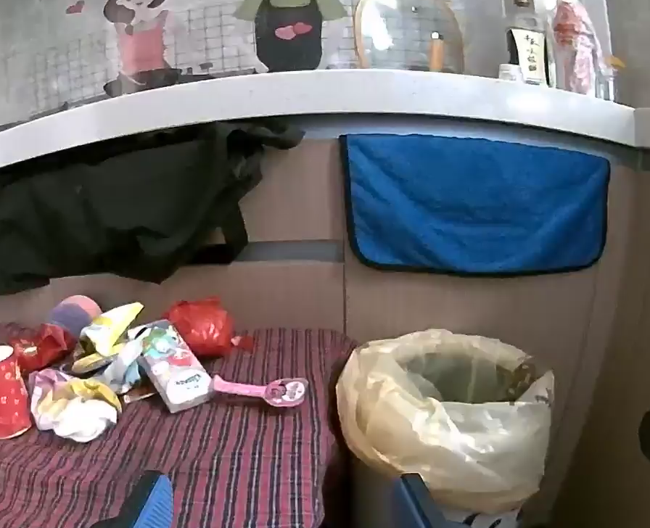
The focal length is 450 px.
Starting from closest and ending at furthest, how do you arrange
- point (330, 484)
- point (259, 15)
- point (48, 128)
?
point (330, 484), point (48, 128), point (259, 15)

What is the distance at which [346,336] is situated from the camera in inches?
23.31

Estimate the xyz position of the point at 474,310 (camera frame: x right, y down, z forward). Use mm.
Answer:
(202, 56, 577)

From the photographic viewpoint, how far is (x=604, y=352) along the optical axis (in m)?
0.585

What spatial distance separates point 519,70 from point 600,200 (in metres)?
0.357

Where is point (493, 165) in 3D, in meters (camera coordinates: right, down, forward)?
(0.206, -0.128, 0.515)

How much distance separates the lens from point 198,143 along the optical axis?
1.654 feet

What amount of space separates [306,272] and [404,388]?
0.208 meters

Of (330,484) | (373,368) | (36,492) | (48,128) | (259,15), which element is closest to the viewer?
(36,492)

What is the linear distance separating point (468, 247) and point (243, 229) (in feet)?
0.910

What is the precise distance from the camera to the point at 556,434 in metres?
0.628

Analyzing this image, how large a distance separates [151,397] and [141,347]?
6.9 cm

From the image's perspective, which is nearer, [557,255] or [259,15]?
[557,255]

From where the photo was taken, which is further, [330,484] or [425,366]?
[425,366]

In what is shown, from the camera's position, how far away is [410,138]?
0.515 m

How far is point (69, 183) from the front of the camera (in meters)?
0.527

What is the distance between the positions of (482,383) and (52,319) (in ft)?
1.973

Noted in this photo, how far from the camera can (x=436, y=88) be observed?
482mm

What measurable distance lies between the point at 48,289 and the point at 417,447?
56.8 centimetres

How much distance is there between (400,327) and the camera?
1.923 ft

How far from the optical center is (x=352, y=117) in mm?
519

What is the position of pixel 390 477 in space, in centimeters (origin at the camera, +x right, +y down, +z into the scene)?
(6.5, 19.6, 37.9)

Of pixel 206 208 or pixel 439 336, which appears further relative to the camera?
pixel 439 336
